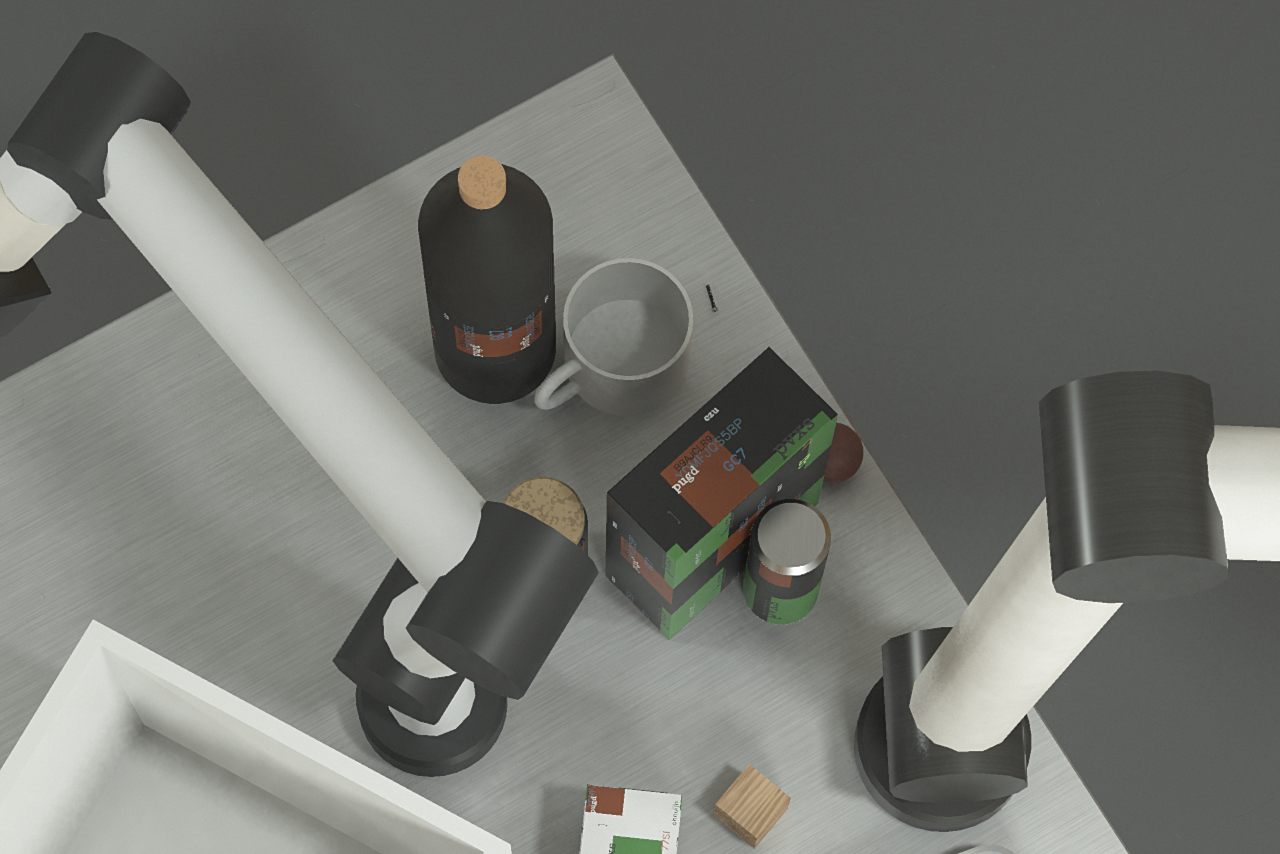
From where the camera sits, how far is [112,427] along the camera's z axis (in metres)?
2.338

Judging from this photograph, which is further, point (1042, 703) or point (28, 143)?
point (1042, 703)

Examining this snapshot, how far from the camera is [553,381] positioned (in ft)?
7.490

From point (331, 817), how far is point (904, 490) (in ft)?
3.626

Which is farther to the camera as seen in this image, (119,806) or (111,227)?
(111,227)

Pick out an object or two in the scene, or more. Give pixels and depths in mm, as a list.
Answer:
- can (786, 561): 2175 mm
- bottle (489, 280): 2124 mm

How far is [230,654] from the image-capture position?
2287 mm

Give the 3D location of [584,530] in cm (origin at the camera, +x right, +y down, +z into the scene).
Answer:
(-3.7, 6.9, 220.4)

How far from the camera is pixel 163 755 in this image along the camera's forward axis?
2.260m

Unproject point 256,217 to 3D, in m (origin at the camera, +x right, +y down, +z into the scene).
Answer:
(-0.382, -0.209, 3.274)

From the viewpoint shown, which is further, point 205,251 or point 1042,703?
point 1042,703

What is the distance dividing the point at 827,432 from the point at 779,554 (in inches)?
3.46

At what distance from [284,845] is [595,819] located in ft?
0.729

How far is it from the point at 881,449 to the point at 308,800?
1.132m

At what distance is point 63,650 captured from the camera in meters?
2.286

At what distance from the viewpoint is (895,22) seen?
3.352 meters

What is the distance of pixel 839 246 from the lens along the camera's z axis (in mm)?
3273

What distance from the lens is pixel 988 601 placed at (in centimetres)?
190.5
